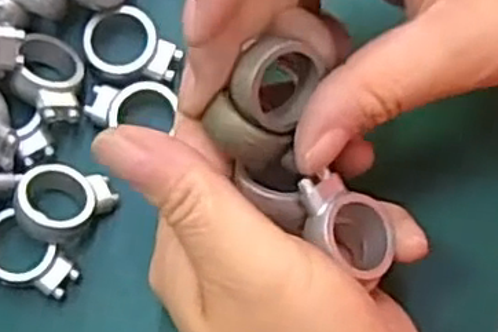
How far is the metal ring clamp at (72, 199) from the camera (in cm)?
26.9
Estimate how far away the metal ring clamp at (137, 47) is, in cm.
28.1
